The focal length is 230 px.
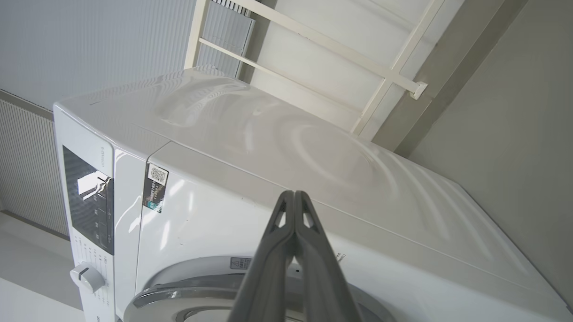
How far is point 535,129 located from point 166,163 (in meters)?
0.83

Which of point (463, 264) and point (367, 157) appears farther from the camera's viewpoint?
point (367, 157)

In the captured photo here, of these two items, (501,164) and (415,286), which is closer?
(415,286)

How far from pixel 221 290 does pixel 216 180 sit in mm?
126

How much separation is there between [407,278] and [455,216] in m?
0.22

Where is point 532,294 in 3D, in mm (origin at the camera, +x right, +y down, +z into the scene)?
(344, 187, 306)

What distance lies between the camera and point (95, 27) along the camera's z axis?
2.772ft

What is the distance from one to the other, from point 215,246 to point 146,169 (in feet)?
0.39

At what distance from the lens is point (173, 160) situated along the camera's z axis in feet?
0.82

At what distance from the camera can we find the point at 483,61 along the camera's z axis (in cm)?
82.3

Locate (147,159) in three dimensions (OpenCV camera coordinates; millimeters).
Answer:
(-144, -2, 240)

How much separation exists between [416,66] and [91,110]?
41.70 inches

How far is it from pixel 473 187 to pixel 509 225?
16.3 cm

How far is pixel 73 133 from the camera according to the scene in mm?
250

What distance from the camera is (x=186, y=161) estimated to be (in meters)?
0.26

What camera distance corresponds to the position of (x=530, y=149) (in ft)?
1.83

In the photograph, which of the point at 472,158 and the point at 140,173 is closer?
the point at 140,173

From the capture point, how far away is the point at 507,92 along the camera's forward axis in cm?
68.7

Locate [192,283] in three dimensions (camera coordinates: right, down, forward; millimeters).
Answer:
(-113, 148, 281)

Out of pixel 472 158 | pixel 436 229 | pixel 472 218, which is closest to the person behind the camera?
pixel 436 229

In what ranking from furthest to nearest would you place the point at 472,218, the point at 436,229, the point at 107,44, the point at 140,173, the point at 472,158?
the point at 107,44, the point at 472,158, the point at 472,218, the point at 436,229, the point at 140,173

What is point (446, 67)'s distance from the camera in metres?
0.91

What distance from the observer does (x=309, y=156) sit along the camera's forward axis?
1.255 feet
